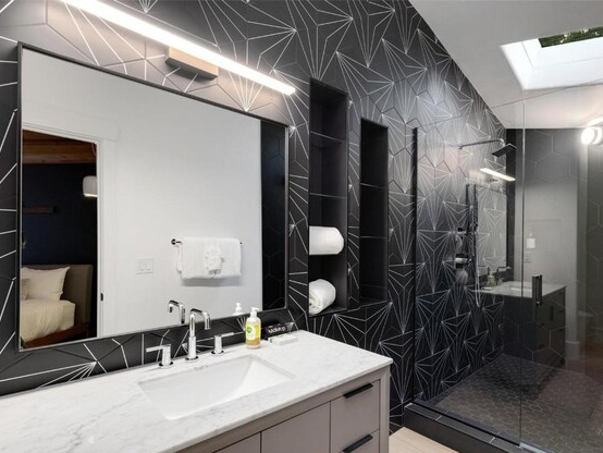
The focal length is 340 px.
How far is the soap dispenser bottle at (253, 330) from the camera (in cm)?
149.8
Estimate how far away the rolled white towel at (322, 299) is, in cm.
194.7
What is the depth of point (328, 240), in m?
1.981
